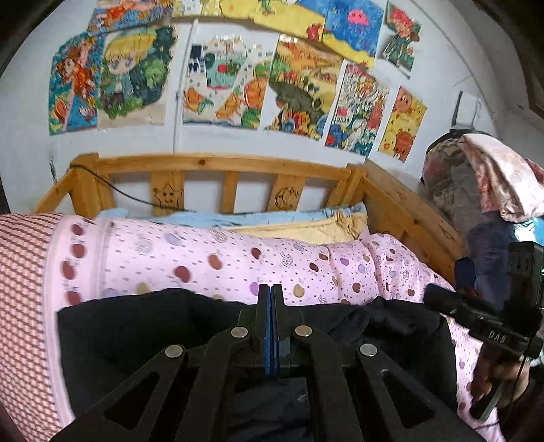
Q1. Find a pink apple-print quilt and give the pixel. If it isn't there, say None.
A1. (210, 258)

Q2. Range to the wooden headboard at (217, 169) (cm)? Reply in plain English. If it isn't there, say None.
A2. From where the picture was taken, the wooden headboard at (217, 169) is about 63.6 cm away.

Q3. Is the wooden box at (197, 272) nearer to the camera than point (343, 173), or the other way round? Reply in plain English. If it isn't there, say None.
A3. None

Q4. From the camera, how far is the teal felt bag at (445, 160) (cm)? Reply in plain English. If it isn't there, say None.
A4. None

